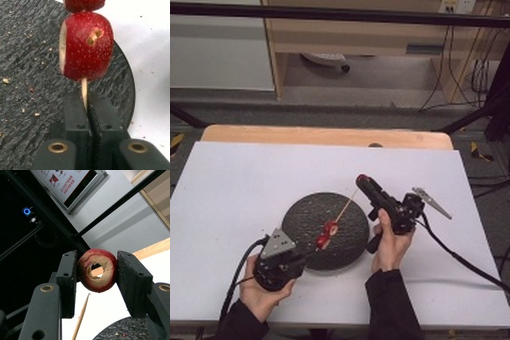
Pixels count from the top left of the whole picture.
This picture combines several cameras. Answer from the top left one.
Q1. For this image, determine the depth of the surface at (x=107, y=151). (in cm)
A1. 7.8 cm

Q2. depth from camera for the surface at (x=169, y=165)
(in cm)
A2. 6.5 cm

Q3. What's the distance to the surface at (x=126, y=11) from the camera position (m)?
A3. 0.323 m

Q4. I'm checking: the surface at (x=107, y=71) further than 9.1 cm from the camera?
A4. yes

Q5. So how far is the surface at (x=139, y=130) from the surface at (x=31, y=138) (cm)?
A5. 9.1 cm

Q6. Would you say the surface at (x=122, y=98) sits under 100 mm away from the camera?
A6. no

